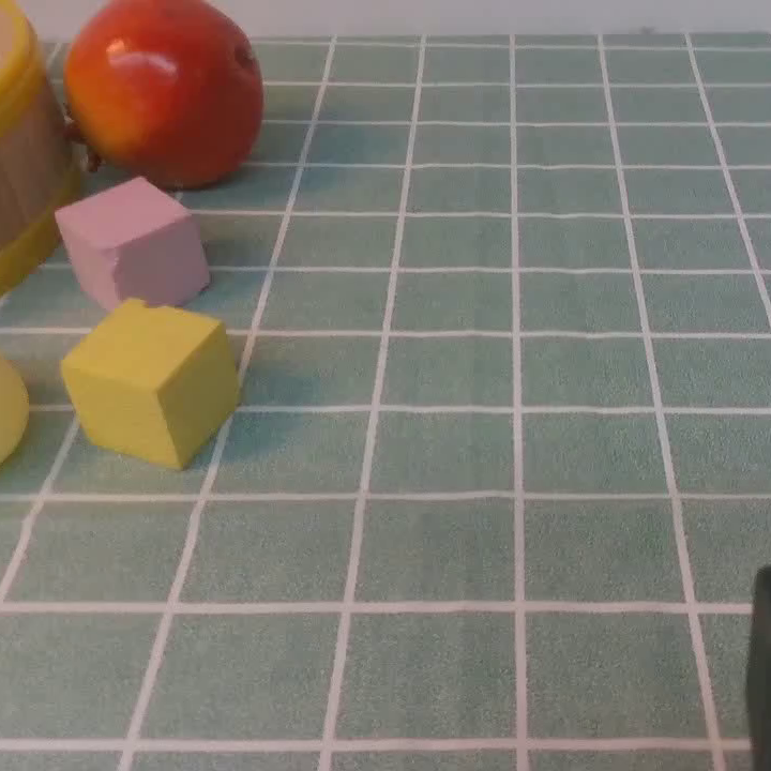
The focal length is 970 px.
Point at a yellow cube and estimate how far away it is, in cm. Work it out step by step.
Location: (151, 378)
Endpoints: (66, 356), (236, 406)
Size in the image = √((236 − 66)² + (406 − 356)²) = 177 px
True size ≈ 5.4 cm
Depth = focal length × true size ÷ size in the image = 970 × 5.4 ÷ 177 = 29.6 cm
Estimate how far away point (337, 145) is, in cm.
46.2
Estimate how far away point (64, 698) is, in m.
0.25
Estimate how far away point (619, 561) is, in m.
0.28
